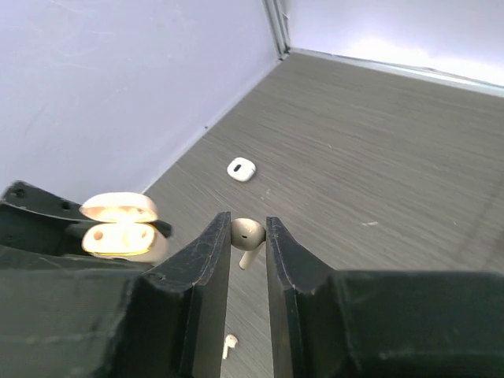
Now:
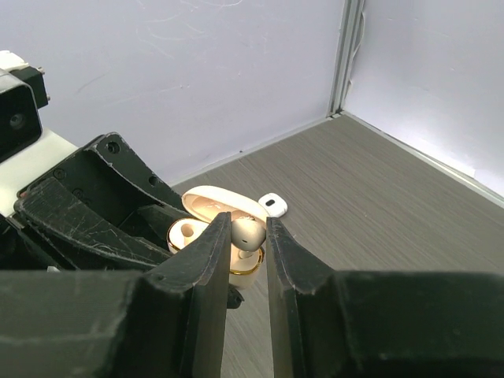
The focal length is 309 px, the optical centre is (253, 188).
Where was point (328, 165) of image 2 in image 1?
[286, 110]
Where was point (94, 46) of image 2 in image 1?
[18, 89]
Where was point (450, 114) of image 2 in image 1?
[386, 13]
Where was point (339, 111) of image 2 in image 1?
[287, 50]
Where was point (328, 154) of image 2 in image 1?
[284, 99]
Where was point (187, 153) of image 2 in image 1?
[155, 150]
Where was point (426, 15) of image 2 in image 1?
out of view
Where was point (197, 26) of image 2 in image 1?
[104, 29]
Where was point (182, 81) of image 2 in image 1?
[117, 87]
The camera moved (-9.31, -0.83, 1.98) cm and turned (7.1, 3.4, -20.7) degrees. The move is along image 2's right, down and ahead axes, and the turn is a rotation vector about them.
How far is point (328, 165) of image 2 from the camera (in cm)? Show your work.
In image 1: (286, 110)
Lens distortion: small
Without the rotation = (286, 110) rotated by (-7.1, -3.4, 20.7) degrees = (285, 162)
Disparity in x = 285 - 328 = -43 px
Pixels from centre = 285 - 253 = 32 px
Depth = (focal length × move right - pixels from centre × move ahead) / disparity = (309 × (-9.31) - 32 × 1.98) / (-43) = (-2876.79 - 63.36) / (-43) = -2940.15 / (-43) = 68.4 cm
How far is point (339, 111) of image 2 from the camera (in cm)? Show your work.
In image 1: (287, 50)
Lens distortion: small
Without the rotation = (287, 50) rotated by (-7.1, -3.4, 20.7) degrees = (305, 110)
Disparity in x = 305 - 339 = -34 px
Pixels from centre = 305 - 253 = 52 px
Depth = (focal length × move right - pixels from centre × move ahead) / disparity = (309 × (-9.31) - 52 × 1.98) / (-34) = (-2876.79 - 102.96) / (-34) = -2979.75 / (-34) = 87.6 cm
